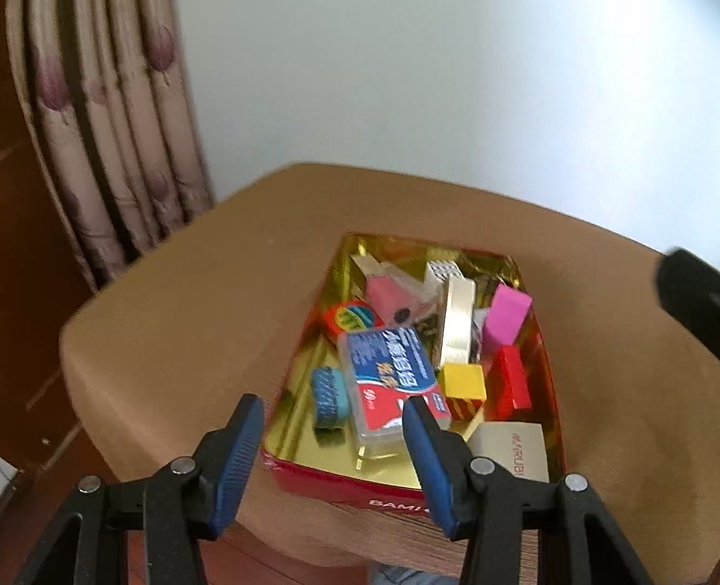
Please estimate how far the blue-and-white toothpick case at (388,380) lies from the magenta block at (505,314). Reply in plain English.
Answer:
Close to 10.6 centimetres.
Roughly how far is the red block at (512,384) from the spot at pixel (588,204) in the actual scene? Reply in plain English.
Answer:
It's about 49.0 centimetres.
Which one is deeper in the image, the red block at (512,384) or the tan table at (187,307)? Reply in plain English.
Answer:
The tan table is further away.
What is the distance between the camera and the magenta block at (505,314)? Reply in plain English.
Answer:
Around 23.6 centimetres.
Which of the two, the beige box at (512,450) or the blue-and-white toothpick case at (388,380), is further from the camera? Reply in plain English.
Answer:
The blue-and-white toothpick case, it's more distant.
